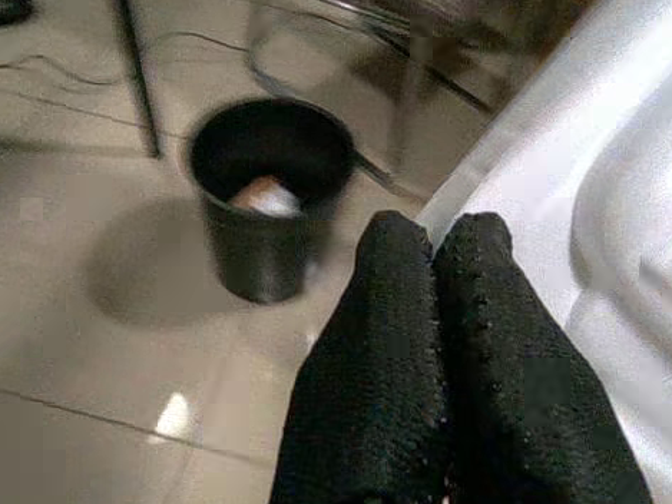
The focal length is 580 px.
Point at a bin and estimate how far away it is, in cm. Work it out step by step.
Position in the image: (271, 191)
Edge pixels: (224, 285), (293, 100)
Span in the image = sqrt((293 - 224)^2 + (285 - 100)^2) = 197 px
Actual span ≈ 31.8 cm
Distance from the camera = focal length * actual span / span in the image = 580 * 31.8 / 197 = 93.6 cm
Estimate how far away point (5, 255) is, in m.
0.946
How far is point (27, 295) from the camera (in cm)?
91.3
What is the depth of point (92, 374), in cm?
85.6
